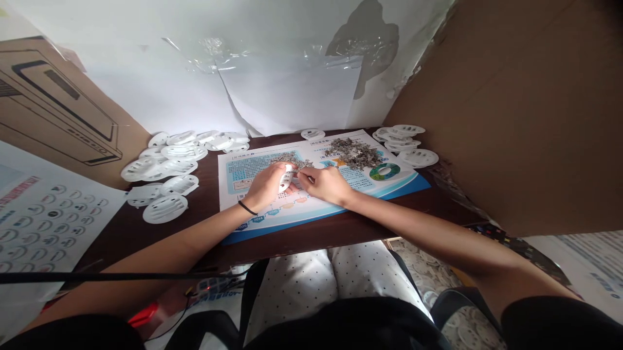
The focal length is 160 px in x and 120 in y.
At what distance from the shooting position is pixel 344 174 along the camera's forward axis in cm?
35.4

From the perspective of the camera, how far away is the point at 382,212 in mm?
238

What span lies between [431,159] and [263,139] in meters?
0.43

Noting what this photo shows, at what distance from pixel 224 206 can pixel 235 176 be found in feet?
0.30

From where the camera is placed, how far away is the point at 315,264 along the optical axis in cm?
38.8

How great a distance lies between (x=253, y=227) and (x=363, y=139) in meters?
0.40

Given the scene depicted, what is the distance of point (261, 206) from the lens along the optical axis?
0.831 ft

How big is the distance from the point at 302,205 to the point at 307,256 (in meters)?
0.22

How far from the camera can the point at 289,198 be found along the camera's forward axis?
0.31 meters

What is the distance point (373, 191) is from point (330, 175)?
0.12 m

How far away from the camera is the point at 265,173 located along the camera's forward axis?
260 millimetres

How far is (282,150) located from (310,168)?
0.17 m

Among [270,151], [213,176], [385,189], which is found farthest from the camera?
[270,151]

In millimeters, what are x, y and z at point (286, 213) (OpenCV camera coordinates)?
(-44, 92, 285)

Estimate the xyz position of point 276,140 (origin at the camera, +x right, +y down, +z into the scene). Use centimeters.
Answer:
(-10.6, -14.5, 47.6)

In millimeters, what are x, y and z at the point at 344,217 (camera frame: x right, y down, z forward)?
(62, 100, 284)

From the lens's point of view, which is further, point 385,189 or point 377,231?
point 385,189

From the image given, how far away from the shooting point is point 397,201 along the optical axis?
0.999ft

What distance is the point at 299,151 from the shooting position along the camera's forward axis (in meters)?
0.41

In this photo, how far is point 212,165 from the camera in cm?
37.9

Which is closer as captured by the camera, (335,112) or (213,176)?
(213,176)

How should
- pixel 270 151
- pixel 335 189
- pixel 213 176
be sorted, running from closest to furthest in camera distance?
pixel 335 189
pixel 213 176
pixel 270 151
